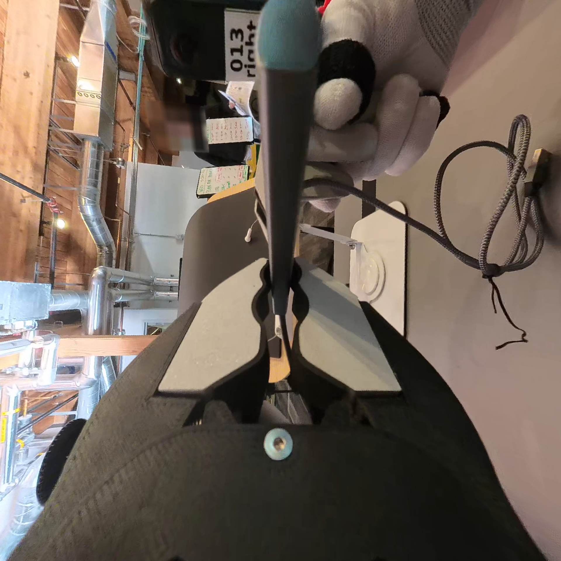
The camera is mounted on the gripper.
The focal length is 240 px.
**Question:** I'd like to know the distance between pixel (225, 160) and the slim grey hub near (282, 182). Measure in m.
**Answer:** ~2.014 m

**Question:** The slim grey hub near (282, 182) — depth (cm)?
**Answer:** ~5.9 cm

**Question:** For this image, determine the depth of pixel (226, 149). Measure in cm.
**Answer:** ~160.2 cm

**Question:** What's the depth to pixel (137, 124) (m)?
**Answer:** ~4.206 m

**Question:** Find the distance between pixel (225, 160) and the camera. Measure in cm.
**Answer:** ~181.1 cm

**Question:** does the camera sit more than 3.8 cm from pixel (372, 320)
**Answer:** yes

